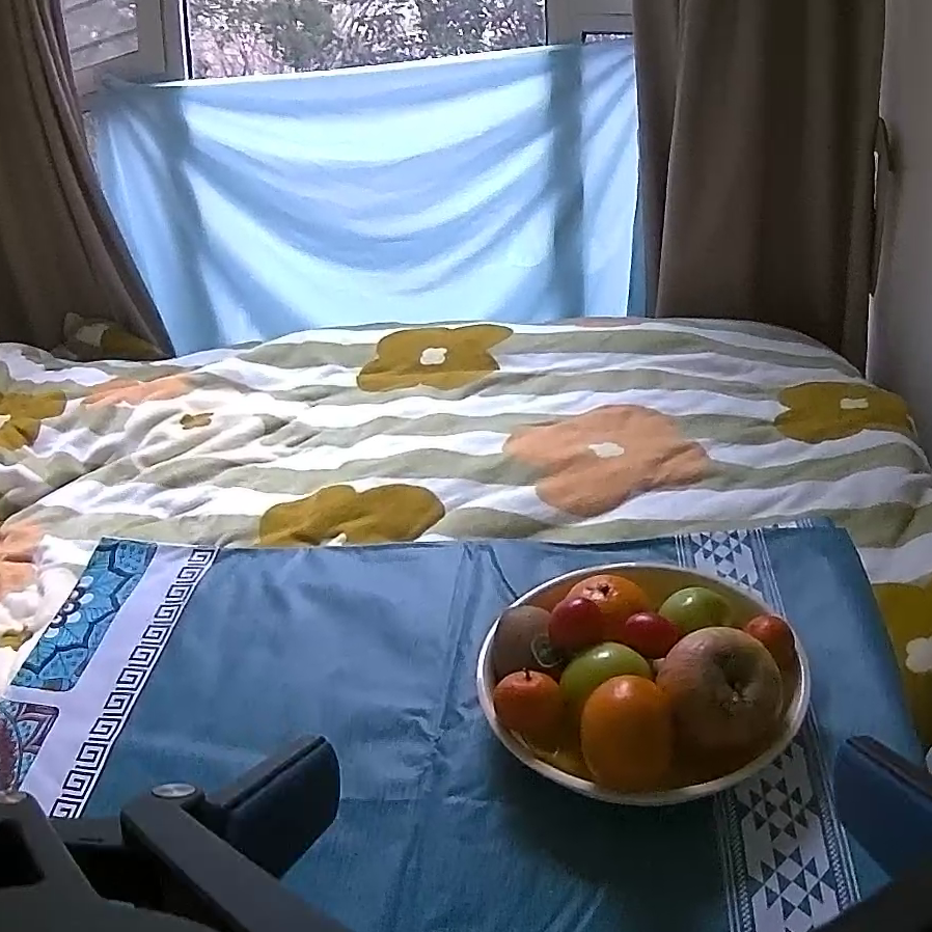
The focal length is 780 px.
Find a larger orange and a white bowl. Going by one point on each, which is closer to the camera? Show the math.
Larger orange: at (624, 716), depth ≈ 38.5 cm
White bowl: at (659, 580), depth ≈ 53.5 cm
Comparison: 38.5 < 53.5
Closer to the camera: larger orange
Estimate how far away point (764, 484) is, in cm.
103.2
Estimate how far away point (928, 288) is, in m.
1.281
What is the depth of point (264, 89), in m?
1.413
